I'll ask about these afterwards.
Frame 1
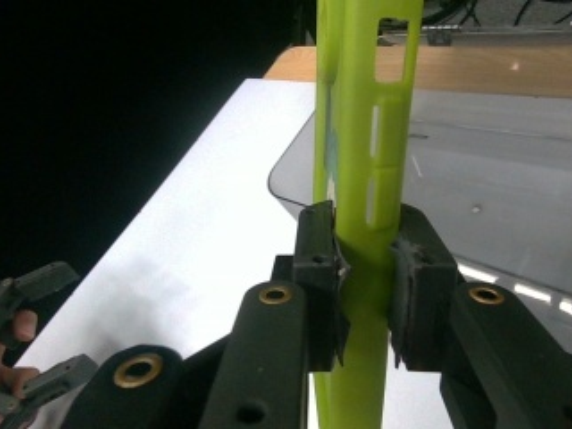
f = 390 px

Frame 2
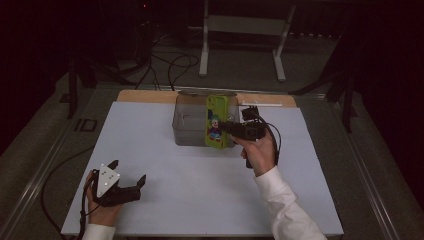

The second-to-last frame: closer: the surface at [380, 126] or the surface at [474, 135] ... The surface at [380, 126]
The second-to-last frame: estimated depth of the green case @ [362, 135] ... 7.9 centimeters
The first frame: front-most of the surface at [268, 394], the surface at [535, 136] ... The surface at [268, 394]
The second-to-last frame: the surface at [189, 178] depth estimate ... 51.7 centimeters
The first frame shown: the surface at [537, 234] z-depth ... 26.3 centimeters
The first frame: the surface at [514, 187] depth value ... 29.0 centimeters
